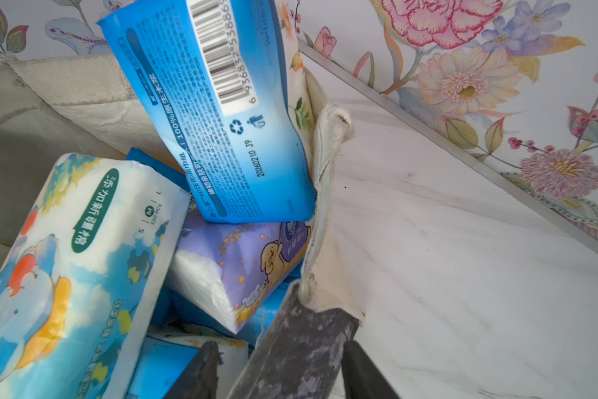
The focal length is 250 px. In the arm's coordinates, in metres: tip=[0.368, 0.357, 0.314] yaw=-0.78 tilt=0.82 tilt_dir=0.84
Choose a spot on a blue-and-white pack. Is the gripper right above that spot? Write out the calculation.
Blue-and-white pack: at (209, 58)
Going straight down, the gripper lands at: (291, 325)
Offset right in the image ≈ -0.030 m
Offset up in the image ≈ 0.111 m
Image right, in the arm's axes = (cos(yaw), sin(yaw)) = (cos(-0.78), sin(-0.78)) = (0.711, -0.703)
Image up, in the arm's axes = (-sin(yaw), cos(yaw)) = (0.703, 0.711)
Move = offset right * image right + offset up * image up = -0.030 * (0.711, -0.703) + 0.111 * (0.703, 0.711) = (0.057, 0.100) m
Target = tip + move = (0.368, 0.357) + (0.057, 0.100) = (0.425, 0.457) m
Distance to move = sqrt(0.057^2 + 0.100^2) = 0.115 m
Lined up (within 0.02 m)? 0.115 >= 0.02, so no
